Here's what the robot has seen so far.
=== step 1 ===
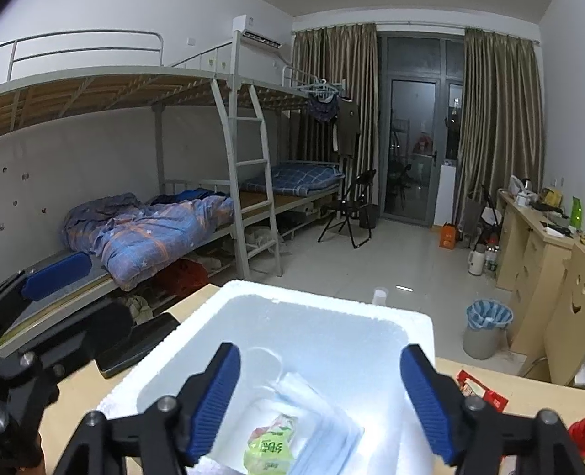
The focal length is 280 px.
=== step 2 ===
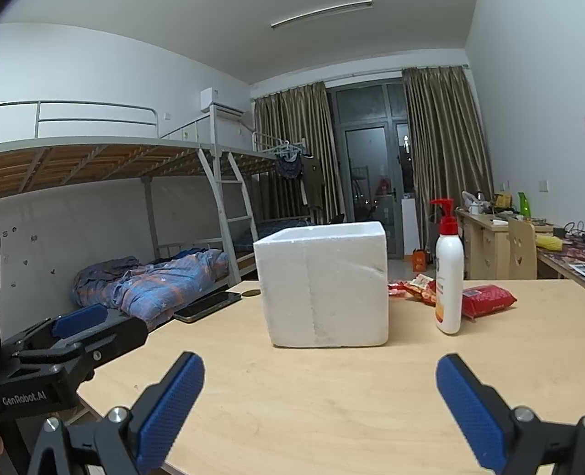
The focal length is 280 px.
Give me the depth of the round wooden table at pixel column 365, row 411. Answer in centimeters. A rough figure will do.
about 23 cm
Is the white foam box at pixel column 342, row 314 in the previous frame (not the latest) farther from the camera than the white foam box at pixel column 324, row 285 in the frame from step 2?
no
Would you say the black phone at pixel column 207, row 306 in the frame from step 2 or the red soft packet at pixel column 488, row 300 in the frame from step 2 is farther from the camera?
the black phone
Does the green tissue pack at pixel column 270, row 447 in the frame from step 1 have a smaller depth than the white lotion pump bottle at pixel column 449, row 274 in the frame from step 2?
yes
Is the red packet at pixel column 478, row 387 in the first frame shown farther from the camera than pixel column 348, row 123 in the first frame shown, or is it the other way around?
pixel column 348, row 123 in the first frame shown
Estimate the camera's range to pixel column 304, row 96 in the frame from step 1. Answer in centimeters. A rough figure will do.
about 241 cm
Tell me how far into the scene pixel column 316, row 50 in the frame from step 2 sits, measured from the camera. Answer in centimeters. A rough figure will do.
about 327 cm
